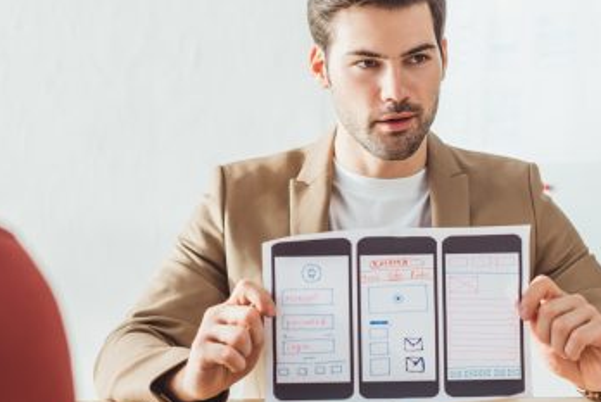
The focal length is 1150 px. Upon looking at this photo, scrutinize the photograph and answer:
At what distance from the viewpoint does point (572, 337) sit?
5.35 ft

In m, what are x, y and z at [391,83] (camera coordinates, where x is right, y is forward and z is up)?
(0.17, 2.16, 0.22)

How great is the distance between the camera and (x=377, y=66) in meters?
2.19

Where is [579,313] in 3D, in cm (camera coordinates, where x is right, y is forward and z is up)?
(40, 164, -16)

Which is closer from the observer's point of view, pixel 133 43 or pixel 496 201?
pixel 496 201

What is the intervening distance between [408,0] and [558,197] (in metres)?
1.01

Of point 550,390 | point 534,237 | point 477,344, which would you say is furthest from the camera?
point 550,390

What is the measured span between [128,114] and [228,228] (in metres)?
1.61

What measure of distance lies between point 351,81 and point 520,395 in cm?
80

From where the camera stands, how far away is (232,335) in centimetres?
162

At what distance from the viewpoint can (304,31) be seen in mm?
3595

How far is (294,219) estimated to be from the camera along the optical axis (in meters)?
2.19

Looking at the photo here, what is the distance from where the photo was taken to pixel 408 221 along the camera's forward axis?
7.32ft

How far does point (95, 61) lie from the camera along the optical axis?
3713 millimetres

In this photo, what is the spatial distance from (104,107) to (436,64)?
175 centimetres

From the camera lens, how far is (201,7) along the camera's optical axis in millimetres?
3662

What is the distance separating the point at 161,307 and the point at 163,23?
5.87 ft

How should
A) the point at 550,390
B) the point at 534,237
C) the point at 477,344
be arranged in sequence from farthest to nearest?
1. the point at 550,390
2. the point at 534,237
3. the point at 477,344

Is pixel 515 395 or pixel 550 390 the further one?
pixel 550 390

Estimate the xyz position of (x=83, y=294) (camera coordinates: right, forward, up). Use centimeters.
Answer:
(-70, 375, -30)

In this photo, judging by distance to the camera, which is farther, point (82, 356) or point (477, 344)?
point (82, 356)

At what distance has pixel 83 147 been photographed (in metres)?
3.74

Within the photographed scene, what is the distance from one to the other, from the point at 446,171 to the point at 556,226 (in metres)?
0.24
